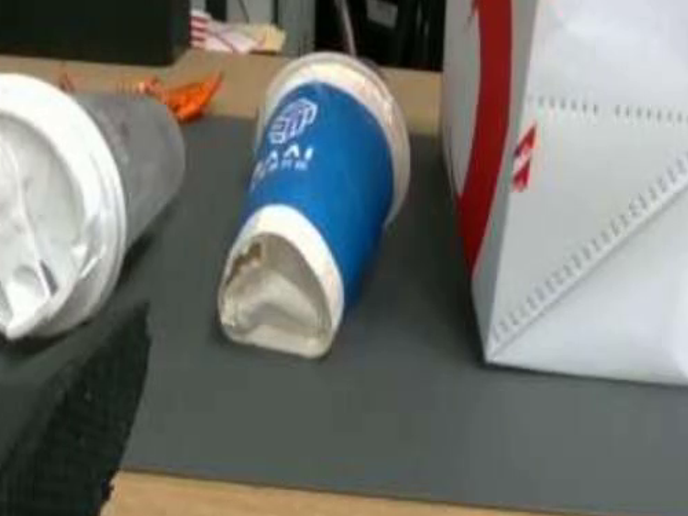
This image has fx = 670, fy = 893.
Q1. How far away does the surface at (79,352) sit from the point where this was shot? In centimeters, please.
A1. 10.3 cm.

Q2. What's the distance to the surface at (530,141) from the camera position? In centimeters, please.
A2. 28.7 cm.

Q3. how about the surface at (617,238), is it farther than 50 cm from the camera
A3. Nope.

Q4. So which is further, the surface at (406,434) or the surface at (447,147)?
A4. The surface at (447,147).

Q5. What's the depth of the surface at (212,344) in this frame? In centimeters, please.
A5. 33.0 cm.

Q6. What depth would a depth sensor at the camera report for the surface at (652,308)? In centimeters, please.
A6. 30.7 cm.

